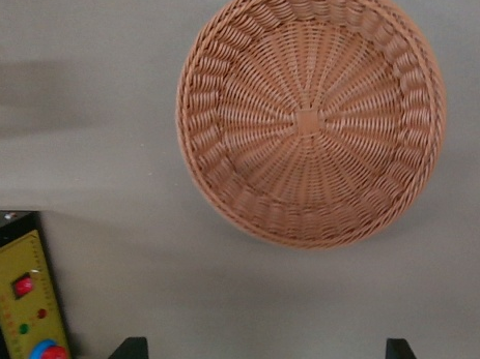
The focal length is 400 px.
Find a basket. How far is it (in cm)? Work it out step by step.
Pixel: (312, 91)
Edge pixels: (177, 111), (445, 111)
Apparent size = 445 - 177 = 268 px
Physical size: about 28.7 cm
Depth = focal length * physical size / apparent size = 400 * 28.7 / 268 = 42.8 cm
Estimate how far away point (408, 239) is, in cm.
53.2
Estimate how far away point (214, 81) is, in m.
0.46
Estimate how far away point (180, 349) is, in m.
0.62
